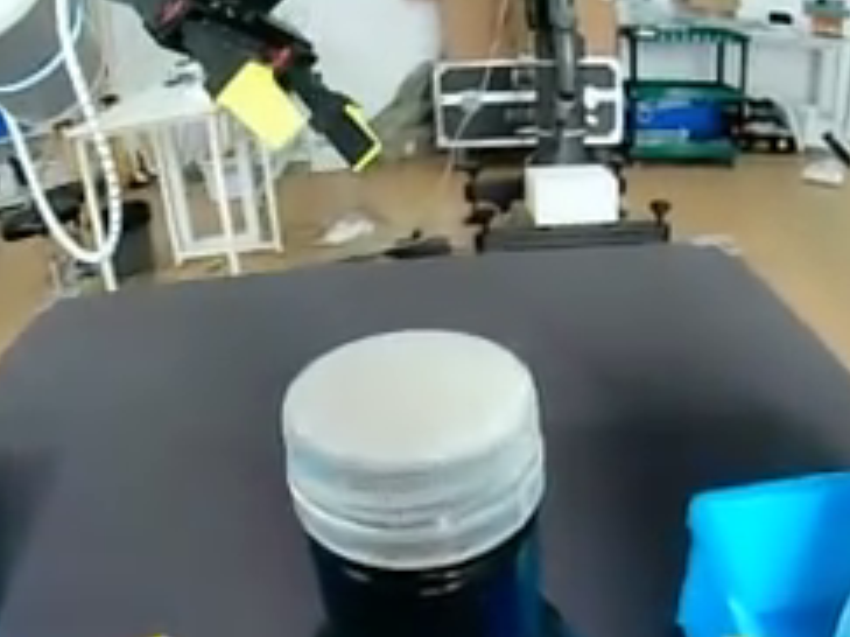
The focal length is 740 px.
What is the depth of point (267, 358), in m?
0.530
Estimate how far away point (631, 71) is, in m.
3.678
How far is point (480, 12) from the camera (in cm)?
364.4
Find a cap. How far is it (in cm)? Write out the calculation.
Location: (411, 432)
Edge pixels: (286, 462), (541, 439)
Span in the image = sqrt((541 - 286)**2 + (462 - 439)**2) = 256 px
Real span ~ 3.7 cm
Depth = focal length * real span / span in the image = 740 * 3.7 / 256 = 10.7 cm
